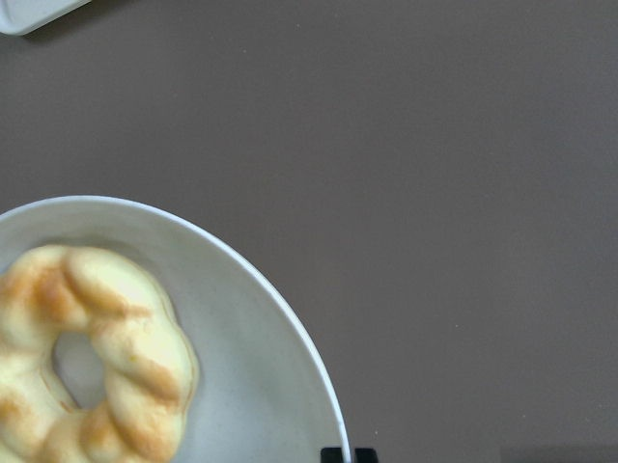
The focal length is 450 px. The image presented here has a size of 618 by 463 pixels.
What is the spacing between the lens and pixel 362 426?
31.0cm

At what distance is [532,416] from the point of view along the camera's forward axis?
10.96 inches

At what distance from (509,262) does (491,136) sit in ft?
0.260

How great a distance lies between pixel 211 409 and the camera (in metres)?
0.171

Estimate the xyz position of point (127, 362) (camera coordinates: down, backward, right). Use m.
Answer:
(0.044, -0.150, -0.061)

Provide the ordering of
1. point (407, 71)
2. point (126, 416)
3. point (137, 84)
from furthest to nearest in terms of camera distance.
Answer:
point (137, 84) > point (407, 71) > point (126, 416)

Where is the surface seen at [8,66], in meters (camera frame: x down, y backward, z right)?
(-0.141, -0.382, -0.260)

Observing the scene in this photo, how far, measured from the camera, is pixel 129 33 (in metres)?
0.346

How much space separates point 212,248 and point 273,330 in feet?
0.123

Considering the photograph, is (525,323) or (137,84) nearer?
(525,323)

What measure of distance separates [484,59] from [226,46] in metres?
0.177

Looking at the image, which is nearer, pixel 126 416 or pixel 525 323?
pixel 126 416

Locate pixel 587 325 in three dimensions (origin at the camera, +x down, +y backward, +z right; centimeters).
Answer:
(5.7, -26.7, 16.6)

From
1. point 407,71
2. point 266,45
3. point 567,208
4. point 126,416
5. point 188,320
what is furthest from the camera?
point 266,45

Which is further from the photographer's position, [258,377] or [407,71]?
[407,71]

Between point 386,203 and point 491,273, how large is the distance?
0.080m

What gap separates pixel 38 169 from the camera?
1.243 ft

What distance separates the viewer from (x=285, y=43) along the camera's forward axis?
1.019ft

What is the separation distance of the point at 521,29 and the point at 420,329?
0.645 feet

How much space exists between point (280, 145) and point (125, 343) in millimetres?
197

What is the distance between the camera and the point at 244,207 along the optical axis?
32.6 centimetres

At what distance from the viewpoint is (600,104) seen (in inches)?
10.20

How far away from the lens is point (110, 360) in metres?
0.152
